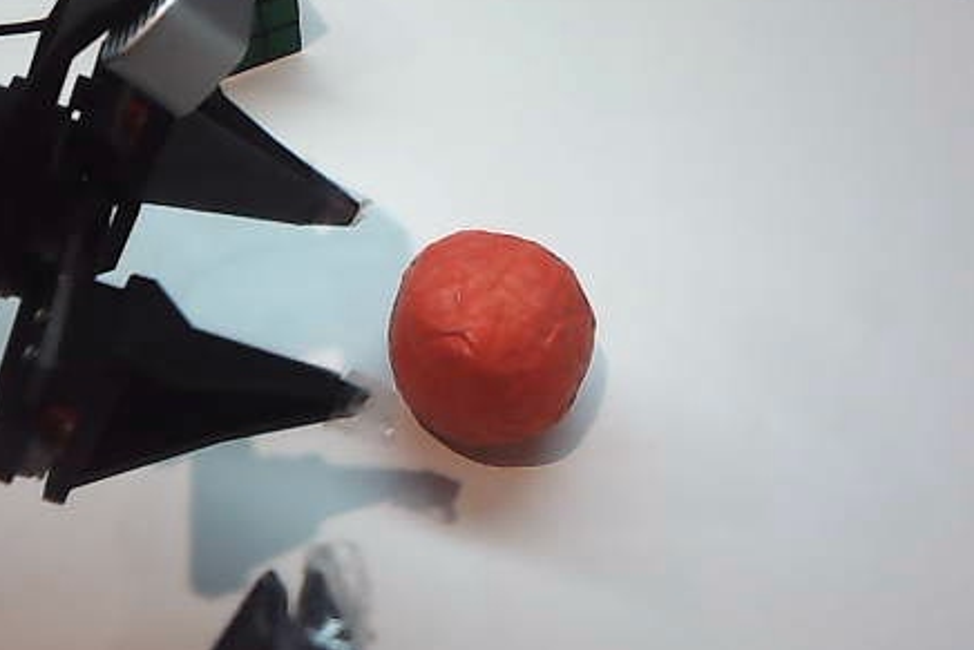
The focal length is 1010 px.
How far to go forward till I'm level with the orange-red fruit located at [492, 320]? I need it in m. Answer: 0.193 meters or so.
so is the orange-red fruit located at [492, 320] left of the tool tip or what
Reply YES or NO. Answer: NO
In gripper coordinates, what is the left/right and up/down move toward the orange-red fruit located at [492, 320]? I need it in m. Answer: It's 0.037 meters right and 0.121 meters down in the gripper's frame.
